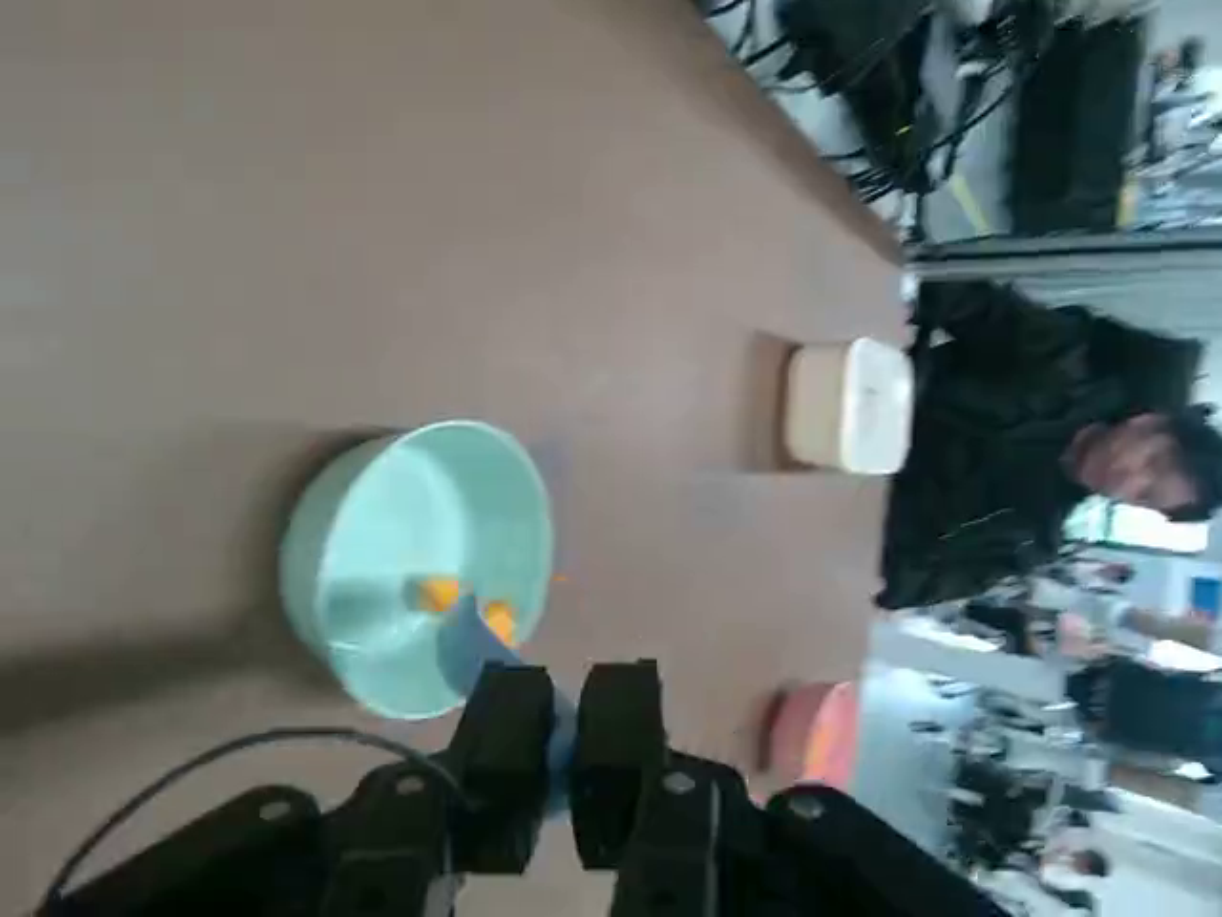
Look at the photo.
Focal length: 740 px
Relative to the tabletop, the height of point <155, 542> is 0.0 cm.
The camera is 26.8 cm above the tabletop.
